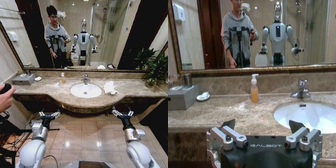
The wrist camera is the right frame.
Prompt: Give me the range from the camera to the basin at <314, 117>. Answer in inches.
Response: 25.3 in

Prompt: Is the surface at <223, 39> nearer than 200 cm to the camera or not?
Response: Yes

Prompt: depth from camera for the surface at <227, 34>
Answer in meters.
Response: 1.449 m

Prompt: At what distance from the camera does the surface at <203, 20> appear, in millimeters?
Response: 1697 mm

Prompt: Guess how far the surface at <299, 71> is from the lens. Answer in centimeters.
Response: 73.6 cm

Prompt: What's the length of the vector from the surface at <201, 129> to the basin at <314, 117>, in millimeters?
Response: 616 mm

